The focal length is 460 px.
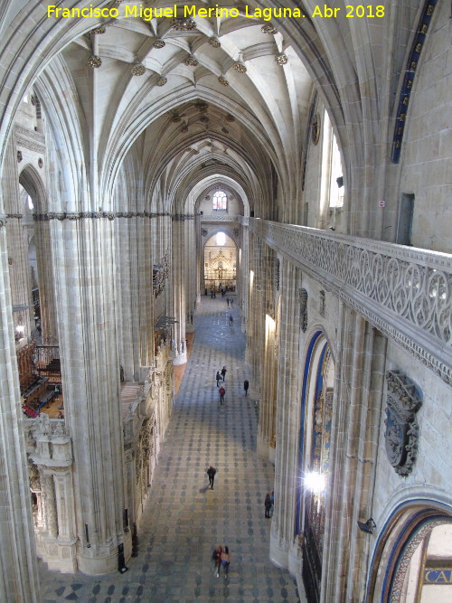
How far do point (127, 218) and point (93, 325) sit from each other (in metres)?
6.47

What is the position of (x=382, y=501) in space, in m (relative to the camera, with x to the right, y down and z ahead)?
(1.91, 2.44, 5.64)

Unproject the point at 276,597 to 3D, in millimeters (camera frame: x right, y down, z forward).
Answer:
(1216, 7164, 11203)

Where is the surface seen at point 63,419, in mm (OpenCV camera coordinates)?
(-4240, 3094, 12078)

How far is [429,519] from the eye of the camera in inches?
196

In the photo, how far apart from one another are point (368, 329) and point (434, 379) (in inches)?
53.7

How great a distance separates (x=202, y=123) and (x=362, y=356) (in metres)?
14.9

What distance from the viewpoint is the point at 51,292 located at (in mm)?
20219

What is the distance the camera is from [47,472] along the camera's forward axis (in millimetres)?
11477

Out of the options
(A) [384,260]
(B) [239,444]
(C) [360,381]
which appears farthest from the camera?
(B) [239,444]

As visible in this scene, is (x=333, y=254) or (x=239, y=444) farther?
(x=239, y=444)

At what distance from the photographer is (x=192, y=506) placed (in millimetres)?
14773

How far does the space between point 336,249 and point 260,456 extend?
13.4 metres

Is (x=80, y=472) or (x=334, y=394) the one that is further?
(x=80, y=472)

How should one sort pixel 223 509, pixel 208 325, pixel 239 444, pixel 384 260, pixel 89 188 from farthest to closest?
pixel 208 325
pixel 239 444
pixel 223 509
pixel 89 188
pixel 384 260

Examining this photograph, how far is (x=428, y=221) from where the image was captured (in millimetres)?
4871

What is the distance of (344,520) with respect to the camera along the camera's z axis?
20.6 ft

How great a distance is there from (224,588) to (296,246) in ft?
28.9

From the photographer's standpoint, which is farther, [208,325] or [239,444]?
[208,325]

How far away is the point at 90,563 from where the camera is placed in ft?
38.9

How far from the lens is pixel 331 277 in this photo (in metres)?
6.28

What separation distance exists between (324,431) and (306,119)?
24.1 feet

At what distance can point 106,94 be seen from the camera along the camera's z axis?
427 inches
